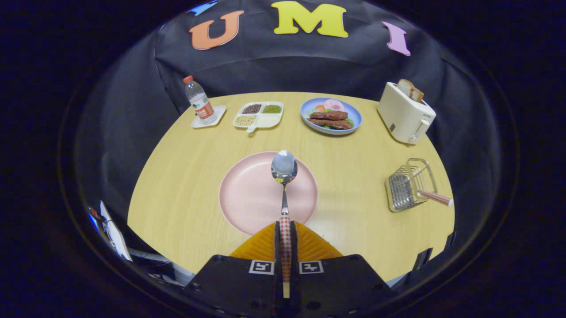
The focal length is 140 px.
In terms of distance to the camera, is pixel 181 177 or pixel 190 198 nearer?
pixel 190 198

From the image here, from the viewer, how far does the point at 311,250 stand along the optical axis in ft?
0.270

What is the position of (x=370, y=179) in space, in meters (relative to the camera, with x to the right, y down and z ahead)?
(0.202, 0.051, 0.301)

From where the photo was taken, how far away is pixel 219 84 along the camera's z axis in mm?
597

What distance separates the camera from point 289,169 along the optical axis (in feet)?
0.623

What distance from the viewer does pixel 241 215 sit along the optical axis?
0.832ft

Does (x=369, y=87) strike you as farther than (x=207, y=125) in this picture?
Yes

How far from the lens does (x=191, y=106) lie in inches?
22.54

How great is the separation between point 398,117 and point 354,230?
1.271ft

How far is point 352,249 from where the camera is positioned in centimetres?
20.7

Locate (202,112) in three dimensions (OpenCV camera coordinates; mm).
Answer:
(-294, -196, 401)

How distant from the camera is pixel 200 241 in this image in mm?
219

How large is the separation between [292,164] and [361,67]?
694 mm

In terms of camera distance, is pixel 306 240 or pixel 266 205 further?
pixel 266 205

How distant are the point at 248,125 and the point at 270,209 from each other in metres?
0.287

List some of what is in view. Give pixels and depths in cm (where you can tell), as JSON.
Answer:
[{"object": "wire cutlery holder", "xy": [408, 185]}, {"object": "round pink plate", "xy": [248, 198], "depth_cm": 27.9}]

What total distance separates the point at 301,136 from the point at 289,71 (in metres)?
0.442

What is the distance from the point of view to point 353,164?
33.1 cm
